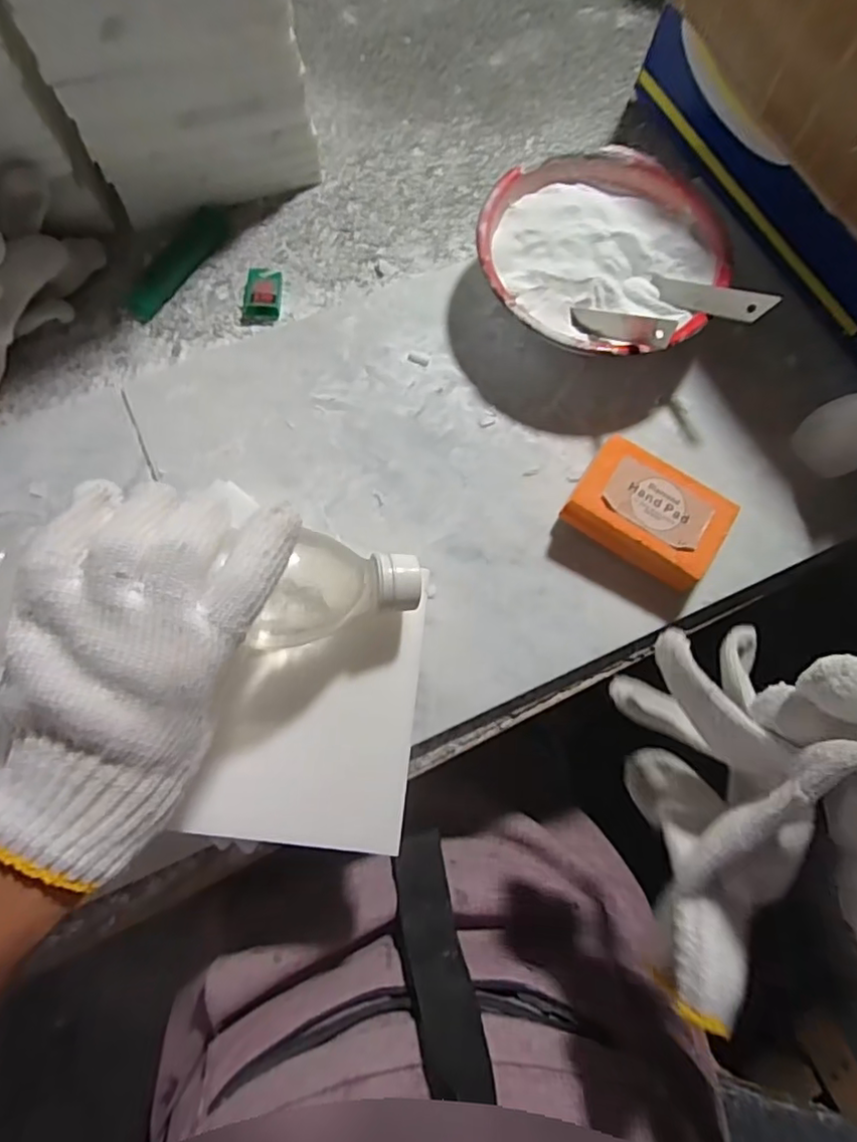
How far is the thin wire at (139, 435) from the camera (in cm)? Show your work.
Edges: (119, 390), (158, 480)
Actual size: about 6.7 cm
Size in pixels = sqrt((158 - 119)^2 + (480 - 390)^2) = 98 px
Focal length: about 610 px
Distance from the camera = focal length * actual size / size in pixels = 610 * 6.7 / 98 = 41.7 cm
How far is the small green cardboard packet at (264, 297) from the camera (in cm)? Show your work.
Edges: (261, 269), (261, 325)
Actual size: about 4.2 cm
Size in pixels = 325 - 269 = 56 px
Distance from the camera = focal length * actual size / size in pixels = 610 * 4.2 / 56 = 45.8 cm
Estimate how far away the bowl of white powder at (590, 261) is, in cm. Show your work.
Edges: (476, 252), (730, 252)
Actual size: about 18.0 cm
Size in pixels = 730 - 476 = 254 px
Distance from the camera = focal length * actual size / size in pixels = 610 * 18.0 / 254 = 43.2 cm
